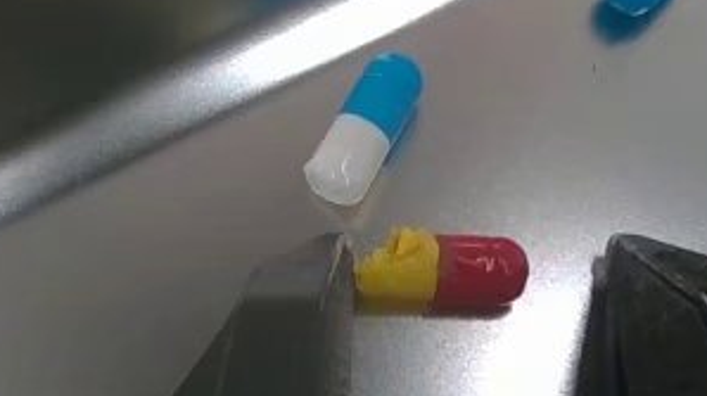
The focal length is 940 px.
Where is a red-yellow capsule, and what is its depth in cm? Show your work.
Position in the image: (418, 271)
Edge pixels: (359, 265), (527, 273)
Size in pixels = √((527 - 359)² + (273 - 265)²) = 168 px
True size ≈ 1.9 cm
Depth = focal length · true size / size in pixels = 940 · 1.9 / 168 = 10.6 cm
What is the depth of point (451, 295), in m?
0.105
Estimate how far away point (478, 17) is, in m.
0.124
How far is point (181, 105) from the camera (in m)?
0.113
